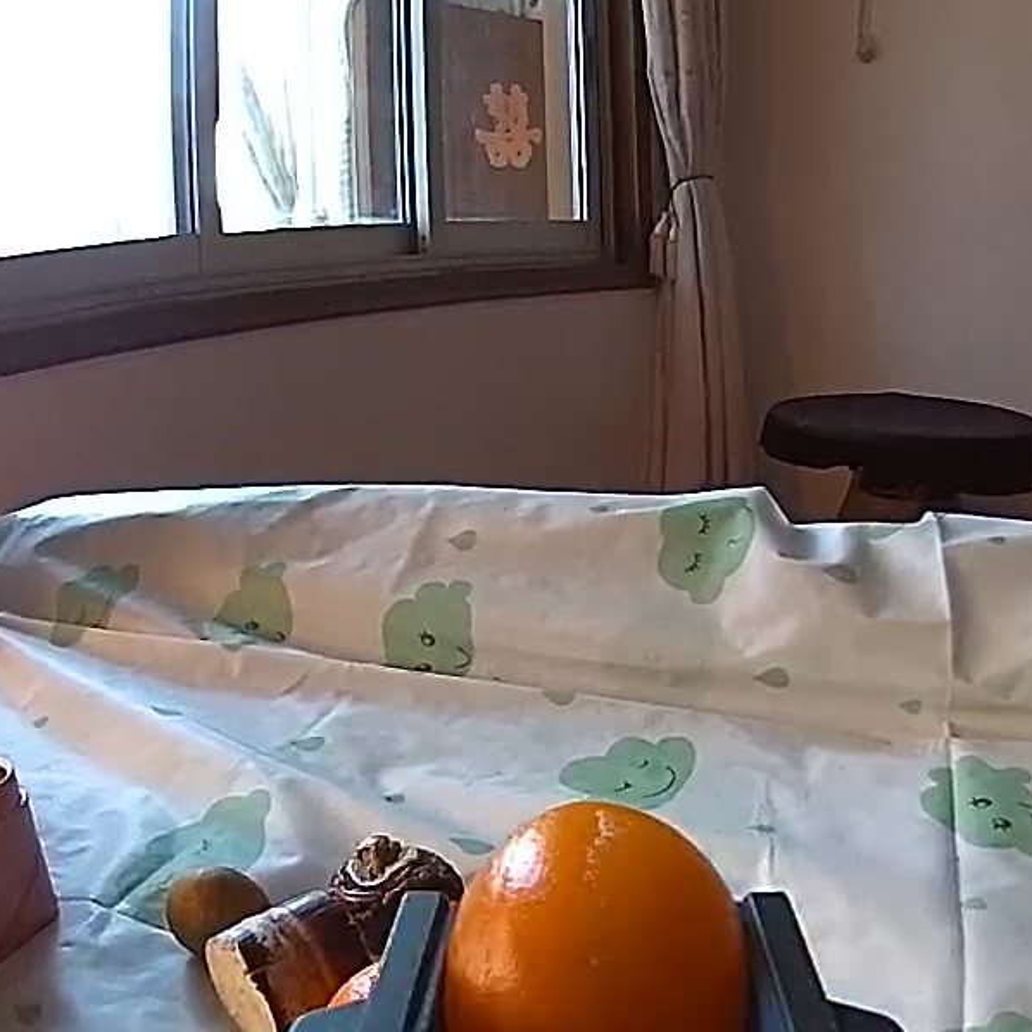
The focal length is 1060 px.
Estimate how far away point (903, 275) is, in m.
2.35
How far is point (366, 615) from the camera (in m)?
0.47
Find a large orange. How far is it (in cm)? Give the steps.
Location: (596, 950)
Edges: (447, 970), (746, 970)
Apparent size = 746 - 447 = 299 px
Actual size ≈ 3.0 cm
Distance from the camera = focal length · actual size / apparent size = 1060 · 3.0 / 299 = 10.6 cm
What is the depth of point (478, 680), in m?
0.43
